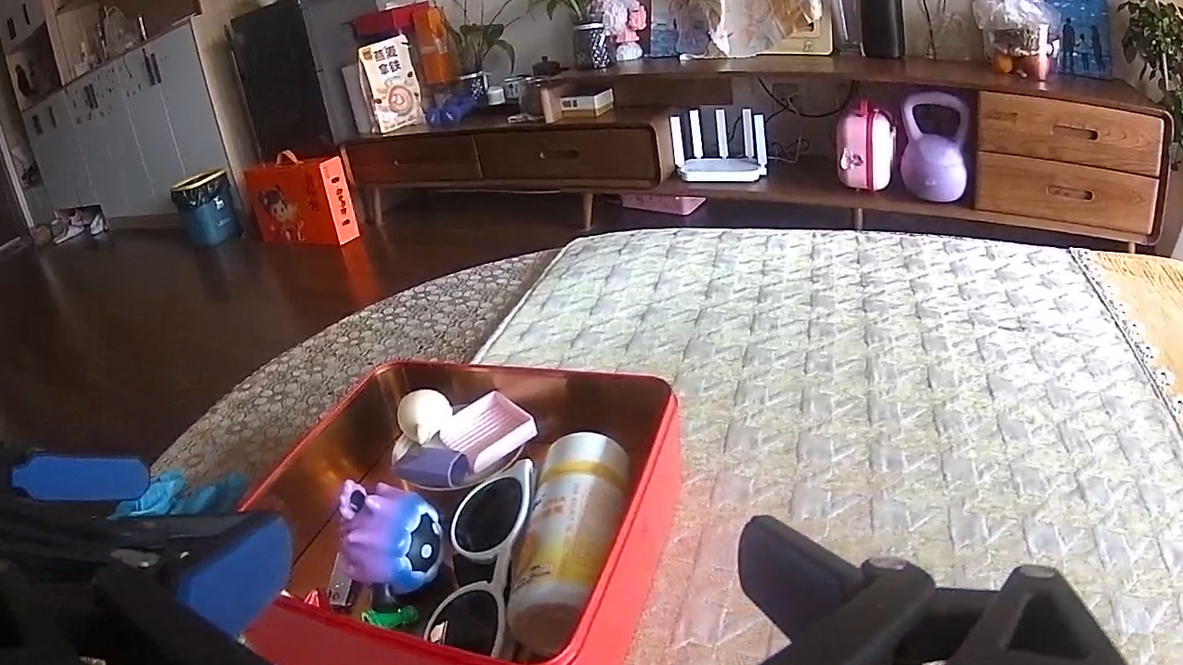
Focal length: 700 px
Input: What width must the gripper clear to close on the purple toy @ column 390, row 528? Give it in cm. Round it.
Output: 5 cm
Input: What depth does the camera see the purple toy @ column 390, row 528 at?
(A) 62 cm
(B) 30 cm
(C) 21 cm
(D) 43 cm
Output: B
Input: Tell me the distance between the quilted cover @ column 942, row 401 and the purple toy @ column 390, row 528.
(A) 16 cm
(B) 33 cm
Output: B
